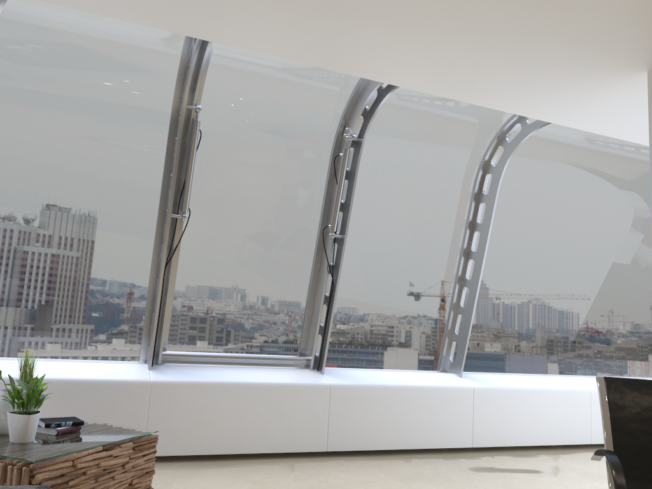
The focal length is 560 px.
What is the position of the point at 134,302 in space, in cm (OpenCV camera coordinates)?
(-165, 49, 484)

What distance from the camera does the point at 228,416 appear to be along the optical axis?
4663 millimetres

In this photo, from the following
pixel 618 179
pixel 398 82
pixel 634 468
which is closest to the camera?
pixel 634 468

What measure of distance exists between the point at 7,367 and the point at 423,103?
4.04 metres

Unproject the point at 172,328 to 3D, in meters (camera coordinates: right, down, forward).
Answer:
(-1.36, 0.74, 4.99)

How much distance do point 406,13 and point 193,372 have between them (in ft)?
10.7

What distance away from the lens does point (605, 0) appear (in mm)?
2956

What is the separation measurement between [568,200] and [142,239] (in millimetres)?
4524

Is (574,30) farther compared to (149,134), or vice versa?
(149,134)

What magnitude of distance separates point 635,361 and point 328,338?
4.34 meters

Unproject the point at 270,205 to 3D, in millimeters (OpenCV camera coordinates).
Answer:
(-499, -354, 5112)

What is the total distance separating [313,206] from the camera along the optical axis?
17.2 ft

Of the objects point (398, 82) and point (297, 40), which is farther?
point (398, 82)

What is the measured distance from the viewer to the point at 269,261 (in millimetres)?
5199

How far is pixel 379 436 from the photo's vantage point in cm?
515

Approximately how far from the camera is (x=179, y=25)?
11.3ft

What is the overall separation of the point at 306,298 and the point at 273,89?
6.38 ft

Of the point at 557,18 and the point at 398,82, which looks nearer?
the point at 557,18

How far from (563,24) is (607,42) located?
37 centimetres

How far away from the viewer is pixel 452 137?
550 centimetres

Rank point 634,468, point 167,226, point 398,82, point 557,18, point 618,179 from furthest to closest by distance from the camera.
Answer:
point 618,179, point 167,226, point 398,82, point 557,18, point 634,468

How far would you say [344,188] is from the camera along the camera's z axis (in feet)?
17.2

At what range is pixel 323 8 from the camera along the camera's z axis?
3181 millimetres
